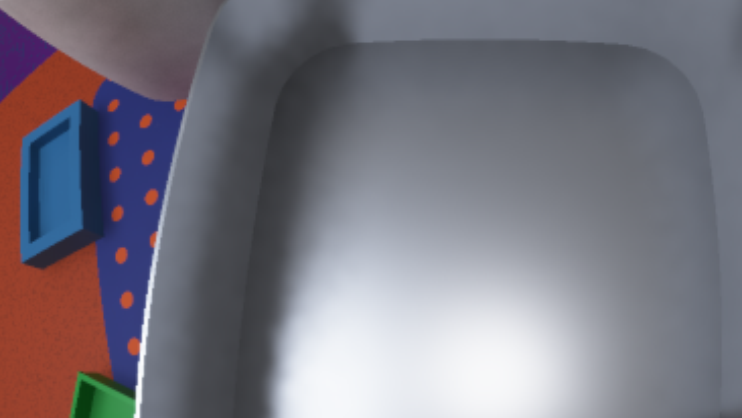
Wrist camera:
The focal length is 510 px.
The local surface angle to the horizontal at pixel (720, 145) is 90 deg.
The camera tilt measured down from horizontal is 67 deg.
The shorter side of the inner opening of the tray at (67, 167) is 33 millimeters.
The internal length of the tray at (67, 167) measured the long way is 60 millimeters.
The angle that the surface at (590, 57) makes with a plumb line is 90 deg.
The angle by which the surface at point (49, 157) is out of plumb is 88 deg.
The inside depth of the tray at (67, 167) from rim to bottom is 8 millimeters.
